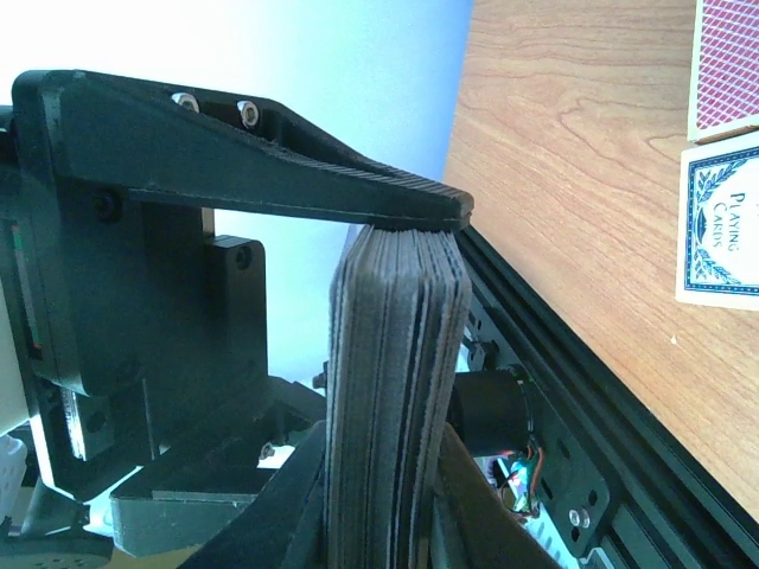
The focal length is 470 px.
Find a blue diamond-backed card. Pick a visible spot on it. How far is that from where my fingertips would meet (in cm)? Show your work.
Where the fingertips would meet: pixel (385, 448), depth: about 9.5 cm
Blue diamond-backed card: pixel (718, 236), depth: about 17.7 cm
Ahead = object depth - fingertip depth = 17.7 - 9.5 = 8.2 cm
Right of the fingertips: about 13.0 cm
Down from the fingertips: about -5.2 cm
Distance = sqrt(ahead^2 + right^2 + down^2) = sqrt(8.2^2 + 13.0^2 + (-5.2)^2) = 16.2 cm
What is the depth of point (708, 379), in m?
0.204
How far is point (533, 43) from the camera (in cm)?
34.0
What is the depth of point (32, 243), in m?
0.097
